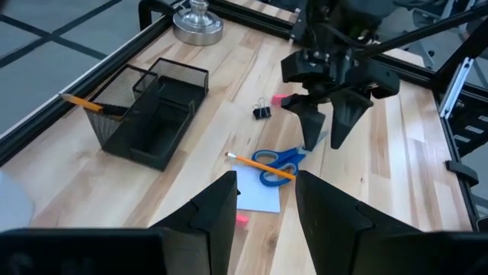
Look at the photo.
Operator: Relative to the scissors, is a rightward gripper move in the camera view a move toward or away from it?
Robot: toward
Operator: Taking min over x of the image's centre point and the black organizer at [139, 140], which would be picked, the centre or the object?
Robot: the object
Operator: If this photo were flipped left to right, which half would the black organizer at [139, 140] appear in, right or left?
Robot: right
